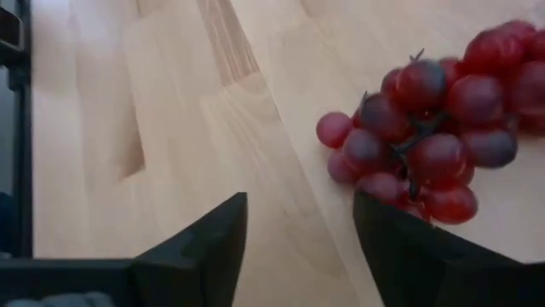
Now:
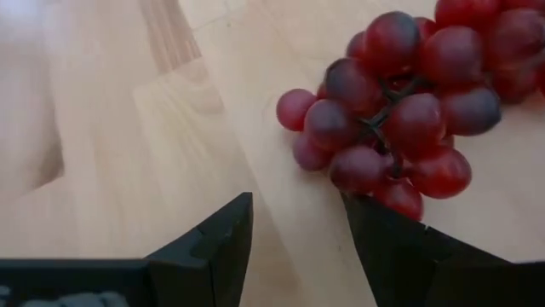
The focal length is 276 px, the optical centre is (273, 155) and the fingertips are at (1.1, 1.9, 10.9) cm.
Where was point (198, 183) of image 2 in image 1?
[258, 183]
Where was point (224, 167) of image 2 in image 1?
[280, 170]
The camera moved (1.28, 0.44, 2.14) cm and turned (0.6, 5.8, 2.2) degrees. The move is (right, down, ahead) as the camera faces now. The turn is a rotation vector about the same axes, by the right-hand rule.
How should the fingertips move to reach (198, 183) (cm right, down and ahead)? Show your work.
Same point in image 1: (258, 183)
Lens distortion: small
With the camera's turn undone = (258, 183) rotated by (-0.6, -5.8, -2.2) degrees = (231, 187)
Parallax in x = 231 - 198 = 33 px
Pixels from centre = 231 - 273 = -42 px
Depth = (focal length · move right - pixels from centre · move ahead) / parallax = (276 · 1.28 - (-42) · 2.14) / 33 = (353.28 - (-89.88)) / 33 = 443.16 / 33 = 13.4 cm
Right of the camera = (x - centre x) · depth / focal length = (198 - 273) · 13.4 / 276 = -3.6 cm
Down from the camera = (y - centre y) · depth / focal length = (183 - 155) · 13.4 / 276 = 1.4 cm
From the fingertips = (right, down, depth) - fingertips = (-3.6, 1.4, 13.4) - (1.1, 1.9, 10.9) = (-4.7, -0.5, 2.5) cm
Between the fingers? no
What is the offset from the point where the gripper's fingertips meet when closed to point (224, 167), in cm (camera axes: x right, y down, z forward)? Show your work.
Same point in image 1: (280, 170)
Lens distortion: small
With the camera's turn undone = (280, 170) rotated by (-0.6, -5.8, -2.2) degrees = (253, 173)
Parallax in x = 253 - 224 = 29 px
Pixels from centre = 253 - 273 = -20 px
Depth = (focal length · move right - pixels from centre · move ahead) / parallax = (276 · 1.28 - (-20) · 2.14) / 29 = (353.28 - (-42.8)) / 29 = 396.08 / 29 = 13.7 cm
Right of the camera = (x - centre x) · depth / focal length = (224 - 273) · 13.7 / 276 = -2.4 cm
Down from the camera = (y - centre y) · depth / focal length = (167 - 155) · 13.7 / 276 = 0.6 cm
From the fingertips = (right, down, depth) - fingertips = (-2.4, 0.6, 13.7) - (1.1, 1.9, 10.9) = (-3.5, -1.3, 2.8) cm
Between the fingers? no
